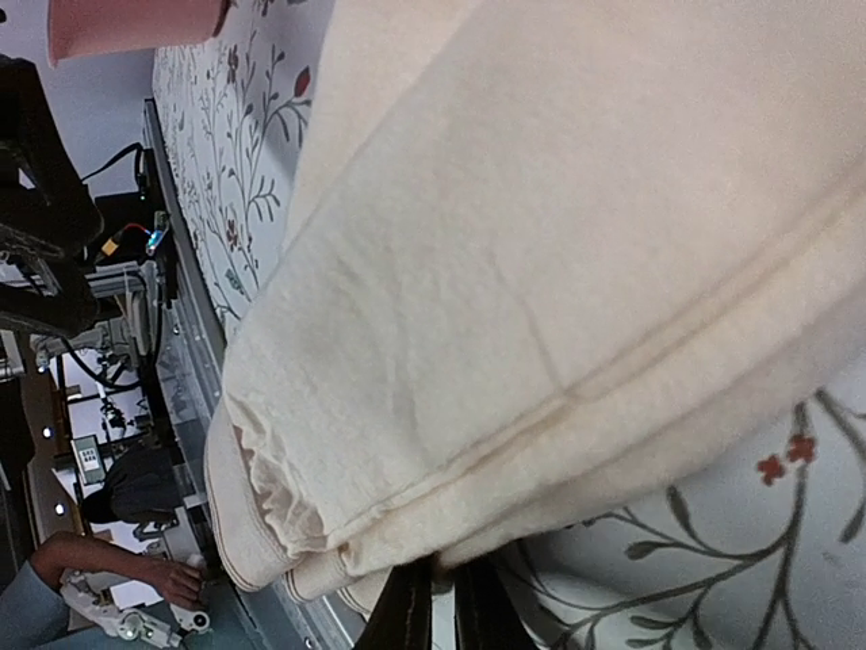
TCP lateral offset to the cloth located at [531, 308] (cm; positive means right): 1.1
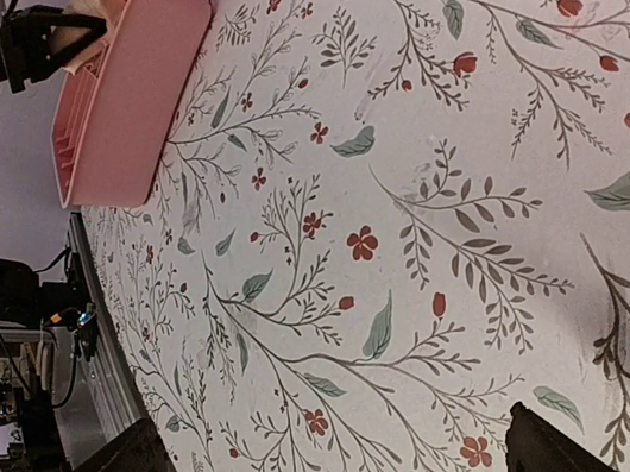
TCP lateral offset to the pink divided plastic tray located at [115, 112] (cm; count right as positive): -18.6
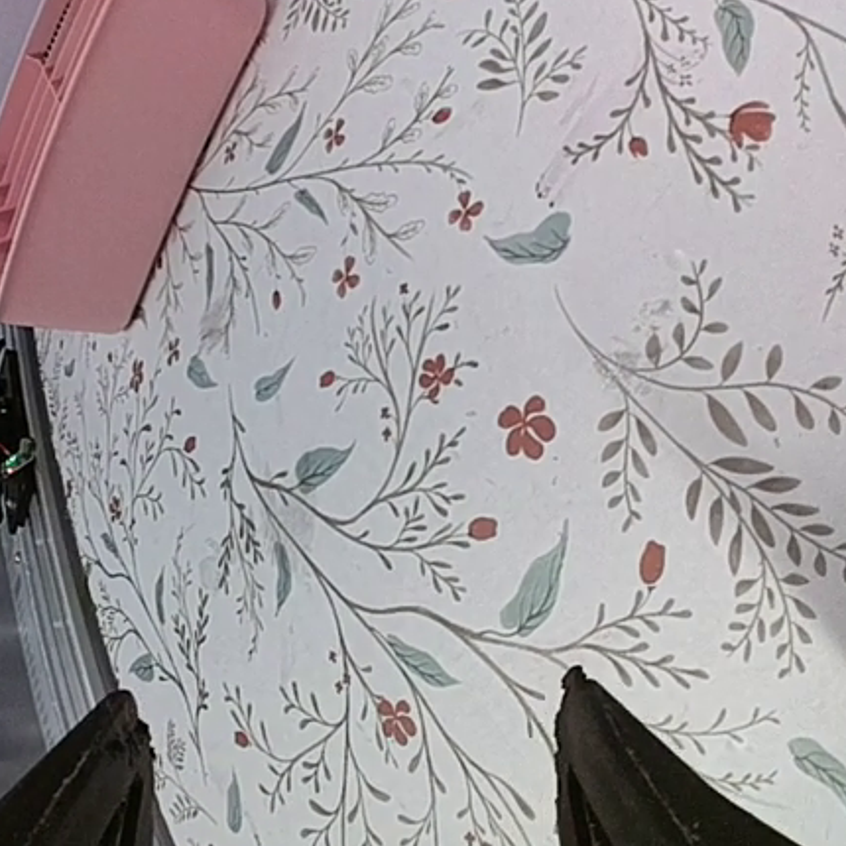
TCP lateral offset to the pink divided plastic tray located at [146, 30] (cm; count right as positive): -9.4
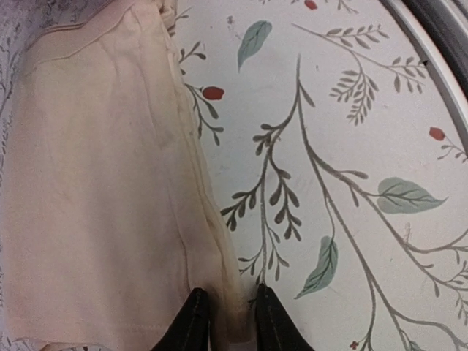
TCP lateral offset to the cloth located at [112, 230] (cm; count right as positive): -5.9
